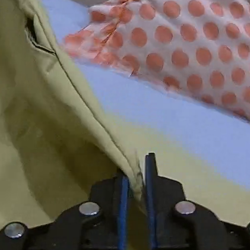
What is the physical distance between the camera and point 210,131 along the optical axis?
35.3cm

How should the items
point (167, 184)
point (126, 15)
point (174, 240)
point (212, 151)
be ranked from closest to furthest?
1. point (174, 240)
2. point (167, 184)
3. point (212, 151)
4. point (126, 15)

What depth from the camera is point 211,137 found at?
0.344 meters

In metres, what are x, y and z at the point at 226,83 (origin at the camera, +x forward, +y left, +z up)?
(0.375, -0.169, 0.067)

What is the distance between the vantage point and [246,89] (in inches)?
14.95

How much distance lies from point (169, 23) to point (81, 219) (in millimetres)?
340

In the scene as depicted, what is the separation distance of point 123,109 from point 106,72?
76 millimetres

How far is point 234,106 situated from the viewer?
396mm

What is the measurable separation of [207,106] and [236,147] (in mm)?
88

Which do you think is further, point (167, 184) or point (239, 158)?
point (239, 158)

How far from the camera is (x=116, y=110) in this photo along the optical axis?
304mm

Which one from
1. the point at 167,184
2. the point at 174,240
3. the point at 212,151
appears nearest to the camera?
the point at 174,240

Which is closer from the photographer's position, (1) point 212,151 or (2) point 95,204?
(2) point 95,204

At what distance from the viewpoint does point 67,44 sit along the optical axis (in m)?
0.356

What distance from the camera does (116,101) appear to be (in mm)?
317

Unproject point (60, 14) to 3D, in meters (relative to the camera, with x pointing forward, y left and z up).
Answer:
(0.430, 0.130, 0.214)

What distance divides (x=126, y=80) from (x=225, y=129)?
17.8 centimetres

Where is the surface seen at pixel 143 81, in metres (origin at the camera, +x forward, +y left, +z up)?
(0.374, -0.028, 0.067)

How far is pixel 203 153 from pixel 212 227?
0.858 feet

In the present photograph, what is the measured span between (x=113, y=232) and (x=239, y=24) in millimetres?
400

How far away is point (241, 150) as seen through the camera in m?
0.352

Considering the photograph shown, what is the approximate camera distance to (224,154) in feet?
1.075

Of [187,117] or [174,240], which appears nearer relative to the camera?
[174,240]
